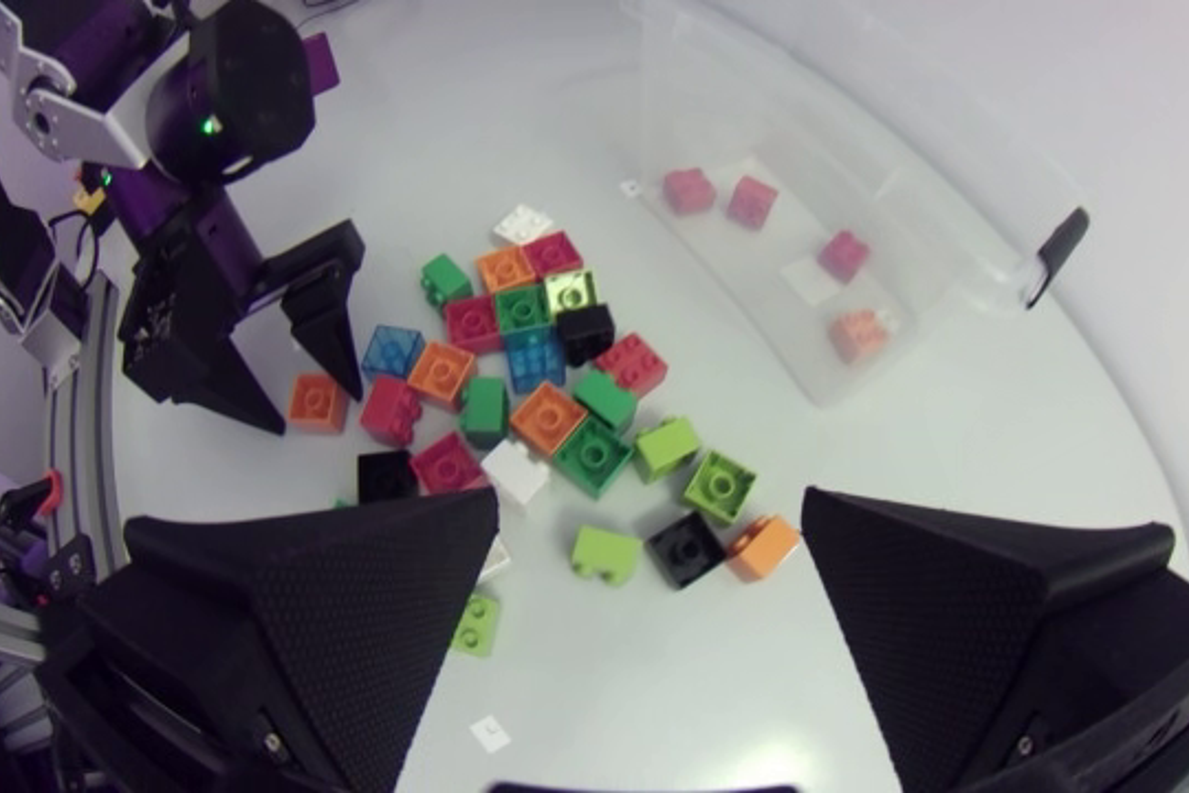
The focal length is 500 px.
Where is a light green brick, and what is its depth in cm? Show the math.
Location: (668, 443)
Edges: (638, 461), (695, 433)
Span in the image = √((695 − 638)² + (461 − 433)²) = 64 px
Physical span ≈ 3.4 cm
Depth = focal length × physical span / span in the image = 500 × 3.4 / 64 = 26.6 cm
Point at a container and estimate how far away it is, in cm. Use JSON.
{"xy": [795, 100], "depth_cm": 19.1}
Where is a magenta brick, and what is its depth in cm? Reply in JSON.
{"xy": [688, 188], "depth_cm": 32.5}
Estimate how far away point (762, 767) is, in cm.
20.9
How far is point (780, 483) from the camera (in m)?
0.29
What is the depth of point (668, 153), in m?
0.32
